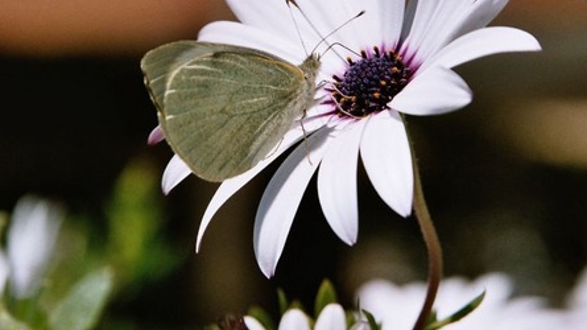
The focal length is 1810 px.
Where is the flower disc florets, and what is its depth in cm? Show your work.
Position in the image: (370, 82)
Opposite edges: (335, 106), (404, 58)
Size in the image = sqrt((404 - 335)**2 + (106 - 58)**2) = 84 px
Physical size ~ 1.4 cm
Distance = focal length * physical size / size in the image = 1810 * 1.4 / 84 = 30.2 cm
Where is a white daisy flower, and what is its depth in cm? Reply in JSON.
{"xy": [368, 53], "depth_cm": 31.0}
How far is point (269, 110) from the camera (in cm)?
31.9
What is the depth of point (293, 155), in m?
0.288
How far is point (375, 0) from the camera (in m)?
0.302
